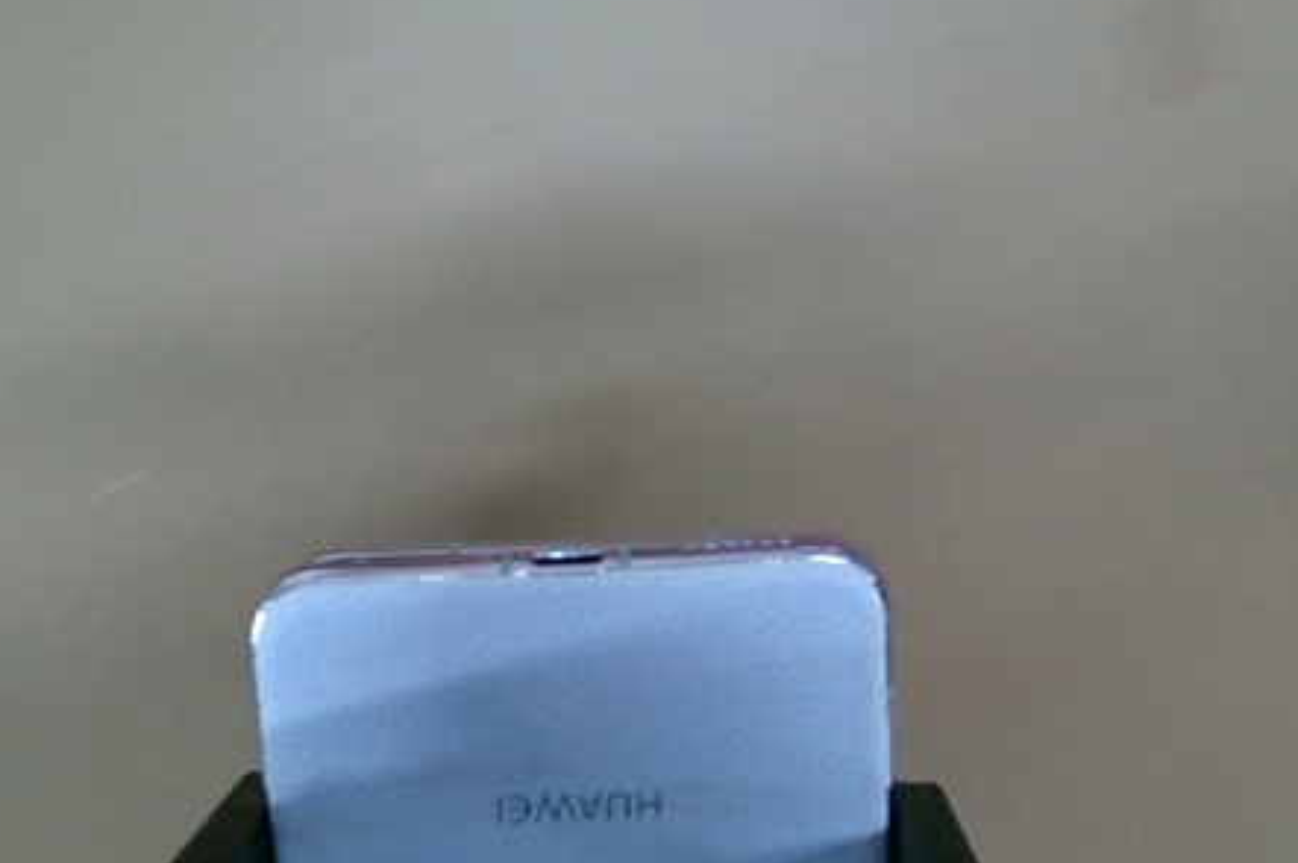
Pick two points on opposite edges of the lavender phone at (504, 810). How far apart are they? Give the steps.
Real size: about 7.1 cm
Opposite edges: (271, 810), (885, 810)
Size in the image = 885 - 271 = 614 px
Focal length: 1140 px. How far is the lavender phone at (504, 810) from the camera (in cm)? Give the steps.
Distance = focal length * real size / size in the image = 1140 * 7.1 / 614 = 13.2 cm
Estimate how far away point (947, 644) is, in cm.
35.3
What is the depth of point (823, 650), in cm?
13.1
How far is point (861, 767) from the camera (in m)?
0.13
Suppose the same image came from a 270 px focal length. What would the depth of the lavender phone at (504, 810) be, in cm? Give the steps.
Distance = focal length * real size / size in the image = 270 * 7.1 / 614 = 3.1 cm
